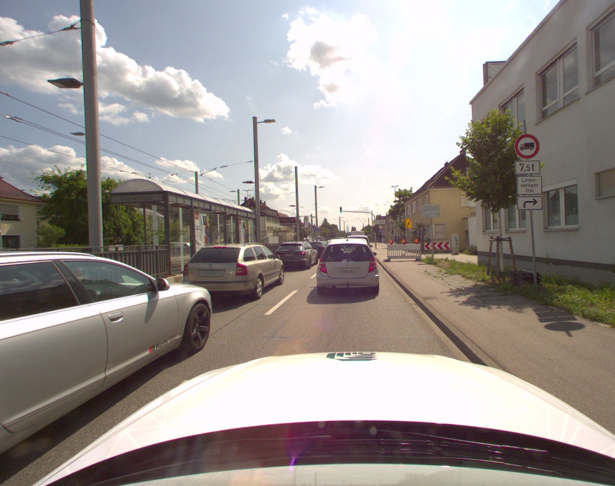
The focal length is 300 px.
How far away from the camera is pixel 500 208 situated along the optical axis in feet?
28.4

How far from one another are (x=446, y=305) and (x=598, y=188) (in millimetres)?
8251

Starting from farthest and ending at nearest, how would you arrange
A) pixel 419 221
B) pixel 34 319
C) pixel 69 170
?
1. pixel 69 170
2. pixel 419 221
3. pixel 34 319

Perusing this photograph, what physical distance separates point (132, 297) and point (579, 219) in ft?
43.4

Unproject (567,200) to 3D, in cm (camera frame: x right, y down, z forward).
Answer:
(1050, -169, 1079)

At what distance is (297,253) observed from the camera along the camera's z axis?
610 inches

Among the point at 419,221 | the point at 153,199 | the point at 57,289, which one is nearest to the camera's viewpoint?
the point at 57,289

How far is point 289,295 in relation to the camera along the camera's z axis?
8540mm

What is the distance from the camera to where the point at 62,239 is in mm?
37574

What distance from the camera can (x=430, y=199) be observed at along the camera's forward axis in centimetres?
2762

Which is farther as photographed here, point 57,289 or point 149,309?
point 149,309

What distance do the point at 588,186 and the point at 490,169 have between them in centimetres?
417

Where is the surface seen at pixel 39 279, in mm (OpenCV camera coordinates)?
(-2222, 299, 2882)

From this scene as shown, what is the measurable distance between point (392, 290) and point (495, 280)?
2.99m

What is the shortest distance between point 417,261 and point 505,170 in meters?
8.69

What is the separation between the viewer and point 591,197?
9081 mm

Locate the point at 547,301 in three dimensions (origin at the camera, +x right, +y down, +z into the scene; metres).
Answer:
(4.69, 1.13, 5.28)

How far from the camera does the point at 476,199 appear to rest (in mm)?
9024

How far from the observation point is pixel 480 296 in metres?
6.47

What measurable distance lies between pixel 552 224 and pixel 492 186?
6.12 metres

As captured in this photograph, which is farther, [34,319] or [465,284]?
[465,284]

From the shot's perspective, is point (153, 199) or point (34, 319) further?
point (153, 199)

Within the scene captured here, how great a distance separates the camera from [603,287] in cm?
569
